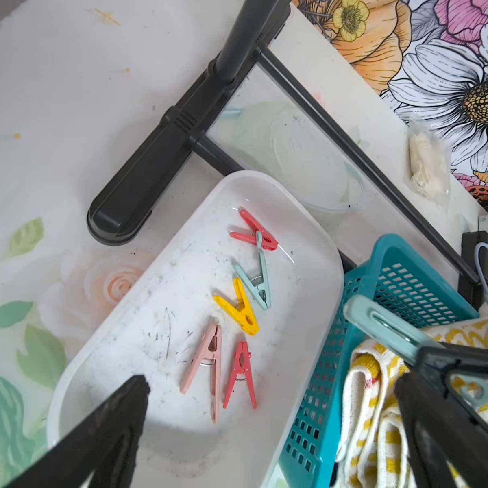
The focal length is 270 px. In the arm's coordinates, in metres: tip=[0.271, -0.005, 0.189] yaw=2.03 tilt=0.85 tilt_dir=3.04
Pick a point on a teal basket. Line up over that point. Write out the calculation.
Teal basket: pixel (395, 278)
Going straight down, the gripper lands at: (172, 336)
Offset right in the picture ≈ 0.231 m
Offset up in the picture ≈ 0.053 m
Picture right, in the arm's axes = (cos(yaw), sin(yaw)) = (cos(2.03), sin(2.03)) = (-0.443, 0.896)
Picture up, in the arm's axes = (-sin(yaw), cos(yaw)) = (-0.896, -0.443)
Move = offset right × picture right + offset up × picture up = 0.231 × (-0.443, 0.896) + 0.053 × (-0.896, -0.443) = (-0.150, 0.183) m
New position = tip + move = (0.271, -0.005) + (-0.150, 0.183) = (0.121, 0.178) m
Distance to move = √((-0.150)² + 0.183²) = 0.237 m
Already lined up (within 0.02 m)? 0.237 ≥ 0.02, so no
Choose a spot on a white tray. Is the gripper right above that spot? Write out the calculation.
White tray: pixel (191, 453)
Going straight down, the gripper lands at: (172, 336)
Offset right in the picture ≈ 0.023 m
Offset up in the picture ≈ -0.092 m
Picture right, in the arm's axes = (cos(yaw), sin(yaw)) = (cos(2.03), sin(2.03)) = (-0.443, 0.896)
Picture up, in the arm's axes = (-sin(yaw), cos(yaw)) = (-0.896, -0.443)
Move = offset right × picture right + offset up × picture up = 0.023 × (-0.443, 0.896) + (-0.092) × (-0.896, -0.443) = (0.072, 0.061) m
New position = tip + move = (0.271, -0.005) + (0.072, 0.061) = (0.343, 0.056) m
Distance to move = √(0.072² + 0.061²) = 0.094 m
Lined up (within 0.02 m)? 0.094 ≥ 0.02, so no
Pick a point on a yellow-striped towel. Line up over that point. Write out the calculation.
Yellow-striped towel: pixel (373, 461)
Going straight down, the gripper lands at: (172, 336)
Offset right in the picture ≈ 0.125 m
Offset up in the picture ≈ -0.079 m
Picture right, in the arm's axes = (cos(yaw), sin(yaw)) = (cos(2.03), sin(2.03)) = (-0.443, 0.896)
Picture up, in the arm's axes = (-sin(yaw), cos(yaw)) = (-0.896, -0.443)
Move = offset right × picture right + offset up × picture up = 0.125 × (-0.443, 0.896) + (-0.079) × (-0.896, -0.443) = (0.015, 0.147) m
New position = tip + move = (0.271, -0.005) + (0.015, 0.147) = (0.286, 0.142) m
Distance to move = √(0.015² + 0.147²) = 0.148 m
Already lined up (within 0.02 m)? 0.148 ≥ 0.02, so no
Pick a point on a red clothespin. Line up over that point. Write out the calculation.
Red clothespin: pixel (240, 368)
Going straight down, the gripper lands at: (172, 336)
Offset right in the picture ≈ 0.064 m
Offset up in the picture ≈ -0.031 m
Picture right, in the arm's axes = (cos(yaw), sin(yaw)) = (cos(2.03), sin(2.03)) = (-0.443, 0.896)
Picture up, in the arm's axes = (-sin(yaw), cos(yaw)) = (-0.896, -0.443)
Move = offset right × picture right + offset up × picture up = 0.064 × (-0.443, 0.896) + (-0.031) × (-0.896, -0.443) = (-0.001, 0.071) m
New position = tip + move = (0.271, -0.005) + (-0.001, 0.071) = (0.270, 0.066) m
Distance to move = √((-0.001)² + 0.071²) = 0.071 m
Already lined up (within 0.02 m)? 0.071 ≥ 0.02, so no
